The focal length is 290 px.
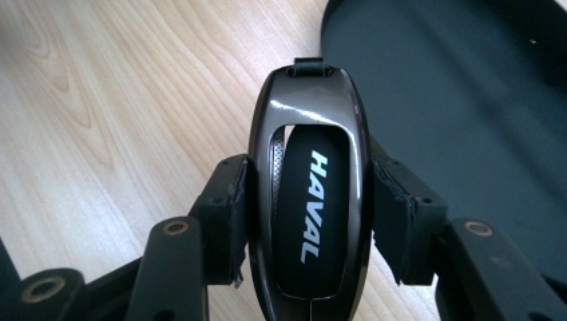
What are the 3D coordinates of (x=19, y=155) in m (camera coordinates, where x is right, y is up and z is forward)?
(-0.211, 0.003, 0.231)

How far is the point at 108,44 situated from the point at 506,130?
12.58 inches

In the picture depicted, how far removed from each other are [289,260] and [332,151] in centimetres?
3.4

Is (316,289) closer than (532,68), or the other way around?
(316,289)

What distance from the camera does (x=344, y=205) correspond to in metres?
0.083

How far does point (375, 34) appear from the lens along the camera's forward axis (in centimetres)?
22.9

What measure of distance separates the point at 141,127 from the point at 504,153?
0.273 metres

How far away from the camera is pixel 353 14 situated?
233 millimetres

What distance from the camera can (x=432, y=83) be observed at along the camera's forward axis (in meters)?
0.219

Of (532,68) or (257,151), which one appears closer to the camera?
(257,151)

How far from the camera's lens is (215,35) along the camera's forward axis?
9.36 inches

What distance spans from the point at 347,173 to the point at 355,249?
0.070 ft

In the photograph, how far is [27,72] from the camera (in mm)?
243

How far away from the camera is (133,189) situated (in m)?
0.222

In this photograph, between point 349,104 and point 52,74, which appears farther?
point 52,74

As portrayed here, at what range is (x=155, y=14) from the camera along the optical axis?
0.803 ft

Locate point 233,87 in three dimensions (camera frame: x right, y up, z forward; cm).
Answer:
(-3.9, 5.7, 23.0)

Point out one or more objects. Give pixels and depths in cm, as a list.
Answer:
- car key fob [308, 201]: 8.3 cm
- black oval tray [470, 100]: 21.5 cm
- light wooden table [100, 100]: 23.5 cm
